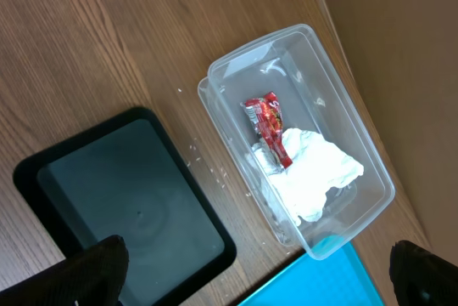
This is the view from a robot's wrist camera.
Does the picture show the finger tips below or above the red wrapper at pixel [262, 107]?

below

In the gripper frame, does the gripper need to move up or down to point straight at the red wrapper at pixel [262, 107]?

down

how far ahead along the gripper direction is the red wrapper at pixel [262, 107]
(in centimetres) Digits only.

38.3

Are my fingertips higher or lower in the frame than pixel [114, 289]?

higher

